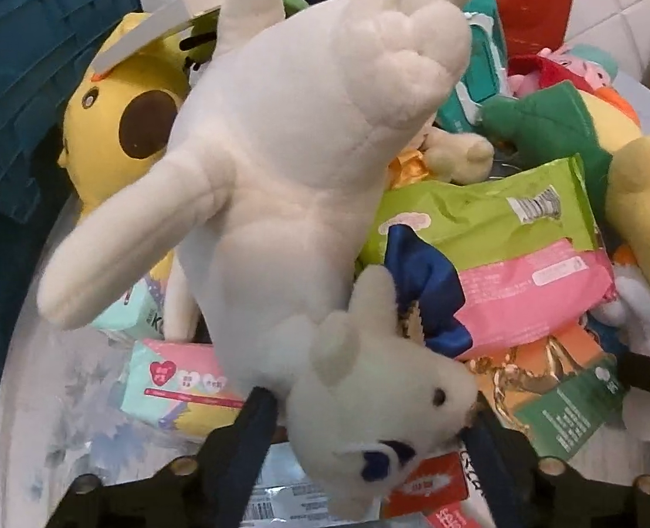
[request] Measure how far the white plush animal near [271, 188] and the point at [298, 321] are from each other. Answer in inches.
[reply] I get 1.8 inches.
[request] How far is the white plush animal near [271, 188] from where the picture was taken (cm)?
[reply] I'd say 12.1 centimeters.
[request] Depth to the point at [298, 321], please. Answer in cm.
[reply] The point at [298, 321] sits about 11.1 centimeters away.
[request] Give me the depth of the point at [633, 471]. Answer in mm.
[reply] I'd estimate 144 millimeters.
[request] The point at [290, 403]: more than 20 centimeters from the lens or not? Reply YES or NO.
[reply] NO.
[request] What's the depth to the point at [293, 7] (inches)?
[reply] The point at [293, 7] sits about 9.0 inches away.
